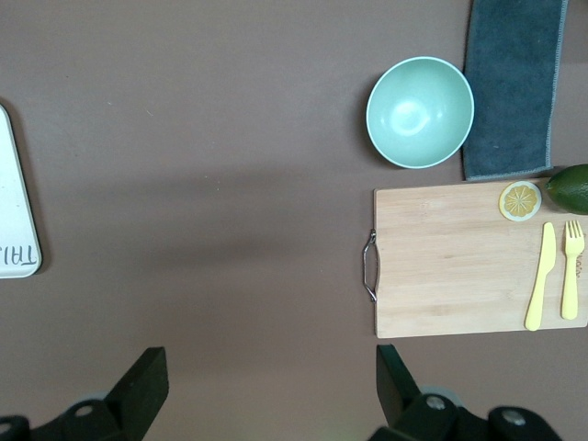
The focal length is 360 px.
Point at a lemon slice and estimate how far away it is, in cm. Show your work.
Location: (519, 202)
Edge pixels: (499, 201), (541, 201)
Span in pixels = 541 - 499 = 42 px
True span ~ 6.0 cm
Distance = focal length * true span / span in pixels = 360 * 6.0 / 42 = 51.4 cm
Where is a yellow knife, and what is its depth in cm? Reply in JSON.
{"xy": [548, 243], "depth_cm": 51.8}
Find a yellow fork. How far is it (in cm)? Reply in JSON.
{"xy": [574, 236], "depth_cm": 51.1}
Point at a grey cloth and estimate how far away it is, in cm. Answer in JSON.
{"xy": [515, 34], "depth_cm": 45.8}
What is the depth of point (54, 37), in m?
0.467
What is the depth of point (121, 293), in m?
0.554
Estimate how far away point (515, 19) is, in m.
0.454
